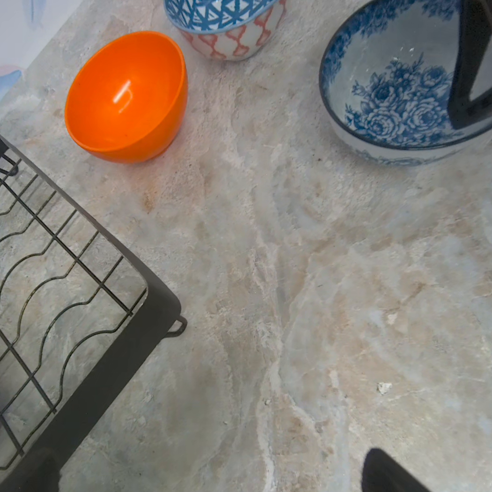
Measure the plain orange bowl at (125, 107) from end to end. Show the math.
Physical size: about 11.6 cm
Endpoints: (107, 159), (150, 31)
Size in pixels = sqrt((150 - 107)^2 + (159 - 31)^2) = 135 px
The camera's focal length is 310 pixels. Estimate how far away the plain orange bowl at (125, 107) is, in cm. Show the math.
Depth = focal length * physical size / size in pixels = 310 * 11.6 / 135 = 26.6 cm
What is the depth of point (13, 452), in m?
0.267
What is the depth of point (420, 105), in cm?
23.3
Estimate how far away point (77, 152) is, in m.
0.340
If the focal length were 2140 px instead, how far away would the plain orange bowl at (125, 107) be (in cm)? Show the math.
Depth = focal length * physical size / size in pixels = 2140 * 11.6 / 135 = 183.9 cm
